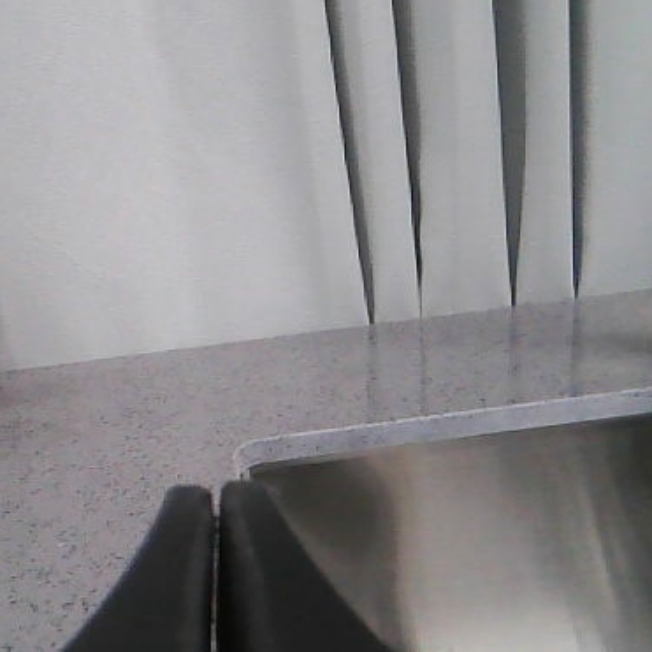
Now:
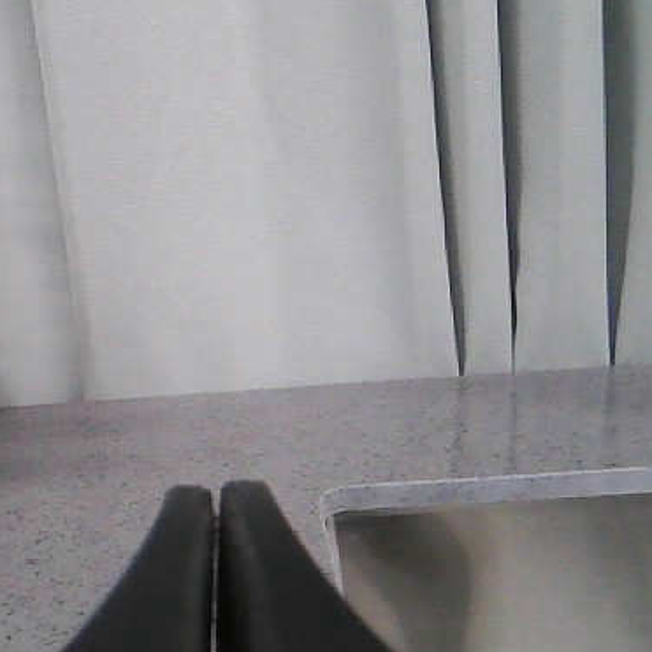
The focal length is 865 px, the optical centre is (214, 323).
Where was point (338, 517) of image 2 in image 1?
[253, 470]
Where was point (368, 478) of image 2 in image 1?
[283, 430]
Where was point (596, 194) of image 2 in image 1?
[492, 140]
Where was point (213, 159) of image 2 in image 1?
[113, 117]
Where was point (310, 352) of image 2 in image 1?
[222, 311]
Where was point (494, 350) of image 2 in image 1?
[402, 299]
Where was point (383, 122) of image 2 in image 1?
[284, 74]
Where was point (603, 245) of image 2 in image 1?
[501, 190]
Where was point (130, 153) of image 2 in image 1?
[27, 114]
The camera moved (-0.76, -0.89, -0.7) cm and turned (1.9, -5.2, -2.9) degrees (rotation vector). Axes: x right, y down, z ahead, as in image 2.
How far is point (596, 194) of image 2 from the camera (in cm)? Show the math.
Same point in image 1: (492, 140)
Lens distortion: small
With the camera's turn undone = (492, 140) rotated by (-1.9, 5.2, 2.9) degrees = (588, 181)
Parallax in y = 181 - 194 = -13 px
Pixels from centre = 181 - 323 = -142 px
Depth = (focal length * move down - pixels from centre * move ahead) / parallax = (865 * (-0.89) - (-142) * (-0.7)) / (-13) = (-769.85 - 99.4) / (-13) = -869.25 / (-13) = 66.9 cm
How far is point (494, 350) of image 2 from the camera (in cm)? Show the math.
Same point in image 1: (402, 299)
Lens distortion: small
With the camera's turn undone = (402, 299) rotated by (-1.9, 5.2, 2.9) degrees = (486, 339)
Parallax in y = 339 - 350 = -11 px
Pixels from centre = 339 - 323 = 16 px
Depth = (focal length * move down - pixels from centre * move ahead) / parallax = (865 * (-0.89) - 16 * (-0.7)) / (-11) = (-769.85 - (-11.2)) / (-11) = -758.65 / (-11) = 69.0 cm
